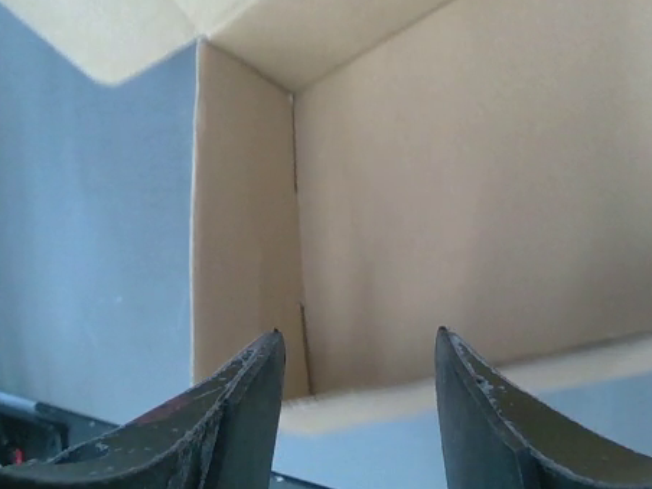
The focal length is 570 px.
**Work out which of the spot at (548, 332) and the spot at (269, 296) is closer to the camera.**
the spot at (548, 332)

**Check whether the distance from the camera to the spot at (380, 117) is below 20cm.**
no

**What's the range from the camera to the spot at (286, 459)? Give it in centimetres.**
35.4cm

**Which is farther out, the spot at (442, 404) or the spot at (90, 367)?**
the spot at (90, 367)

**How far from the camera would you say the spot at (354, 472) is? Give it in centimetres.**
32.5cm

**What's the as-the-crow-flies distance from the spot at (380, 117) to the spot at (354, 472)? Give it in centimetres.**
20.1cm

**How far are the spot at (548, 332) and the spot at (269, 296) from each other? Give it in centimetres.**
14.0cm

